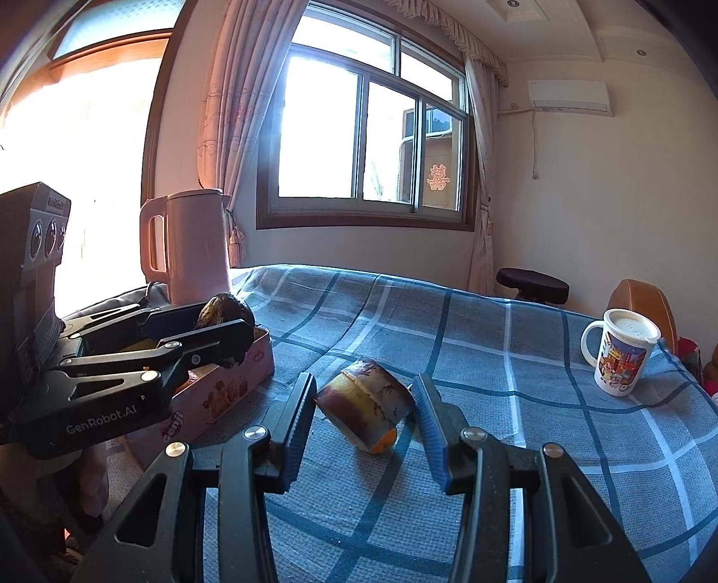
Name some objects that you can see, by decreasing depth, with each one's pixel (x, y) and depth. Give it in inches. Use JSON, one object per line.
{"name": "pink curtain", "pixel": [479, 252], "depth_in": 89.1}
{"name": "black stool", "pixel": [532, 286], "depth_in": 66.6}
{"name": "pink electric kettle", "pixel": [195, 252], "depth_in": 17.2}
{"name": "pink cardboard box", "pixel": [210, 390], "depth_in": 8.2}

